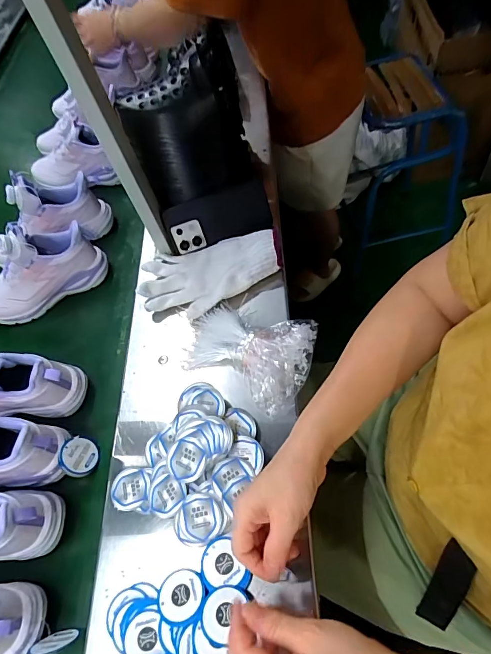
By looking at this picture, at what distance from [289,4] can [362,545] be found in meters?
0.980

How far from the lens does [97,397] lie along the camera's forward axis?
56.9cm

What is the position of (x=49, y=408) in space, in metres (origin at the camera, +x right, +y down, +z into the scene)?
(-0.266, 0.112, 0.525)

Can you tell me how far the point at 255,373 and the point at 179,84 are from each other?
1.312 feet

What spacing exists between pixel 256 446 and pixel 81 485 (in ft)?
0.800

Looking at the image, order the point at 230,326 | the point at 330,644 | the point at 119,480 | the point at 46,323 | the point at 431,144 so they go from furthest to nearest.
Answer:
the point at 431,144, the point at 46,323, the point at 230,326, the point at 119,480, the point at 330,644

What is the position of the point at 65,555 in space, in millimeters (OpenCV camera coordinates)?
(-216, 276, 452)

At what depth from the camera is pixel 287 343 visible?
19.29 inches

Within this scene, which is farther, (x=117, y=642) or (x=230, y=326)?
(x=230, y=326)

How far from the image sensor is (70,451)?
0.488 m

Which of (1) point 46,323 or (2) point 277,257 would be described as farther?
(1) point 46,323

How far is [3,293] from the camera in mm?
642

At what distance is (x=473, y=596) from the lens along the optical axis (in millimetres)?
371

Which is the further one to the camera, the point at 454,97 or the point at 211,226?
the point at 454,97

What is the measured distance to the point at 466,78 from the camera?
1273 millimetres

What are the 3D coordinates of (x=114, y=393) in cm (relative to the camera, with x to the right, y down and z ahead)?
(-18.8, 9.6, 55.5)

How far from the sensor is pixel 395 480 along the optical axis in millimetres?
456

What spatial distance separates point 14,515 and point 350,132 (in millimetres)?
955

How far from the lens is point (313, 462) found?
0.331m

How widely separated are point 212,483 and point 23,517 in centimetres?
19.9

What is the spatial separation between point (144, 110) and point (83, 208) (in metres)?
0.229

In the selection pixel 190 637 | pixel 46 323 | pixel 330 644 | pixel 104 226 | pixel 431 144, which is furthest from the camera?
pixel 431 144

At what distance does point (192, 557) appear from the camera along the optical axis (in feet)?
1.294
